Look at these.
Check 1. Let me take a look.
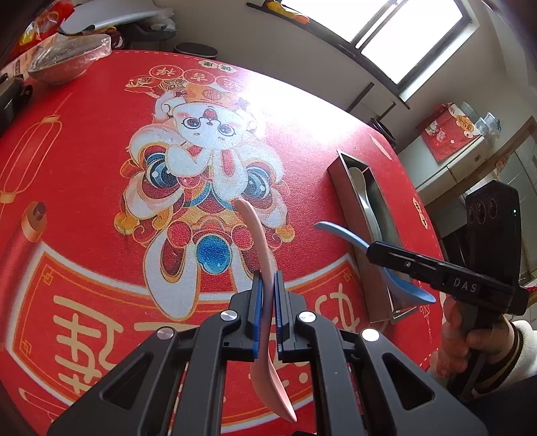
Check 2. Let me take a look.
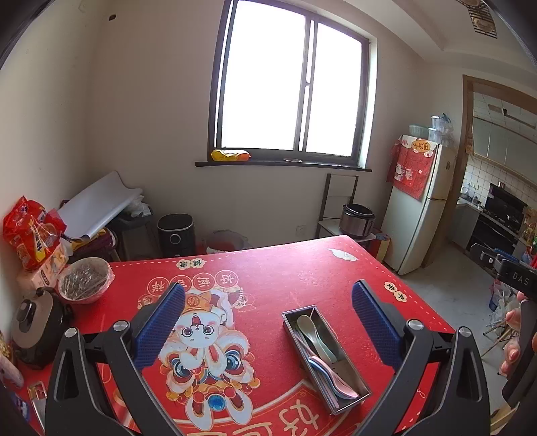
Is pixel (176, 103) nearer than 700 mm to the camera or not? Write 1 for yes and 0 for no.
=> 0
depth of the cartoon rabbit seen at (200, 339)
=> Approximately 416 mm.
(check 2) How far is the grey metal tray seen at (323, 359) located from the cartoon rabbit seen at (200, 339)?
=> Approximately 286 mm.
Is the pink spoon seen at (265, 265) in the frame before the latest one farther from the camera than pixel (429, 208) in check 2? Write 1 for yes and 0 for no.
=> 0
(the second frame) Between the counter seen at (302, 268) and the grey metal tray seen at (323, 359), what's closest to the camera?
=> The grey metal tray.
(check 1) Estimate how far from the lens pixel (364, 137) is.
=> Approximately 571 mm.
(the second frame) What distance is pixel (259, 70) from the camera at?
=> Approximately 1186 mm.
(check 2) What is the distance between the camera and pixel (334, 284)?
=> Approximately 632 mm.
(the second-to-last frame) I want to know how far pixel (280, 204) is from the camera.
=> Approximately 259 mm.
